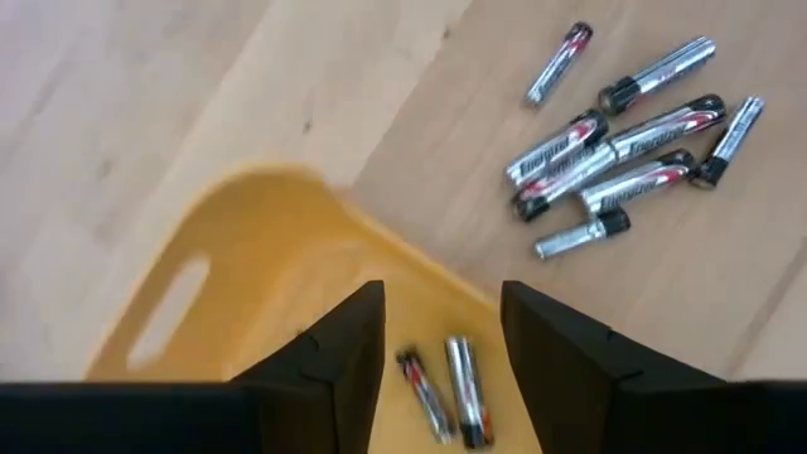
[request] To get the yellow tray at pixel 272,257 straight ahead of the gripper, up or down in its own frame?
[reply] down
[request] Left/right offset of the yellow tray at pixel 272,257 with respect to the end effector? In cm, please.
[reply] left 7.2 centimetres
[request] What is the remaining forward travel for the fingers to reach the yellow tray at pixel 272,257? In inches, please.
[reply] 3.0 inches
